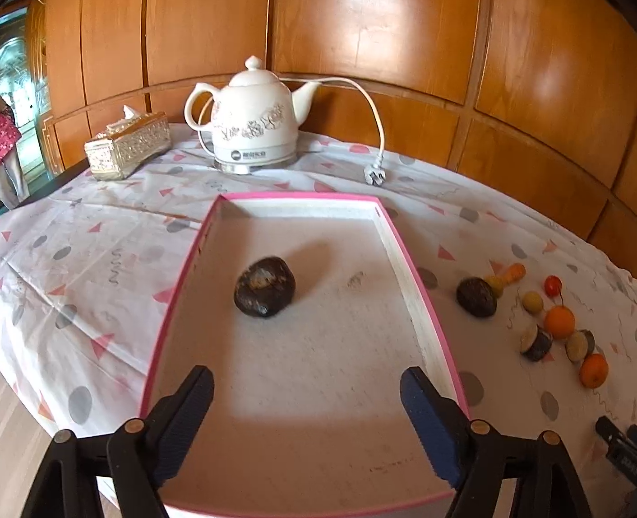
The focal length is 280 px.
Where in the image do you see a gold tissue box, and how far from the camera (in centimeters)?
(128, 146), 41.7 centimeters

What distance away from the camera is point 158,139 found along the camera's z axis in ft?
1.615

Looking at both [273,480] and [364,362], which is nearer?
[273,480]

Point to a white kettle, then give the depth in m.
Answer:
(256, 118), 0.375 m

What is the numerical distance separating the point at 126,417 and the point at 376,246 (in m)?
0.274

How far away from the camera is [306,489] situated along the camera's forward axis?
11.4 cm

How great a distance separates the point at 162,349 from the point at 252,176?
320 millimetres

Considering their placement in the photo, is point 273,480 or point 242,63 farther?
point 242,63

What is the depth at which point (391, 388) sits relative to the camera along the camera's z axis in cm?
16.8

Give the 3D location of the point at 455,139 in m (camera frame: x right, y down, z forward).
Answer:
(0.255, -0.230, 0.441)

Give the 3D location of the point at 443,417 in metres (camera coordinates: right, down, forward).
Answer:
(0.040, 0.048, 0.070)

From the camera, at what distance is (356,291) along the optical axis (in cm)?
23.6

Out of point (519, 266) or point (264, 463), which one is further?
point (519, 266)

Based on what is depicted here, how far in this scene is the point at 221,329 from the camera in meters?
0.194

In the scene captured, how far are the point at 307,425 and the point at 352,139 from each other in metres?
0.501

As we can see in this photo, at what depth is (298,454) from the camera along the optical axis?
0.427 feet

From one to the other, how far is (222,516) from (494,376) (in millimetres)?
219

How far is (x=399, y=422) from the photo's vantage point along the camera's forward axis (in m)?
0.149

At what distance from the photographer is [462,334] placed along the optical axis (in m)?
0.214
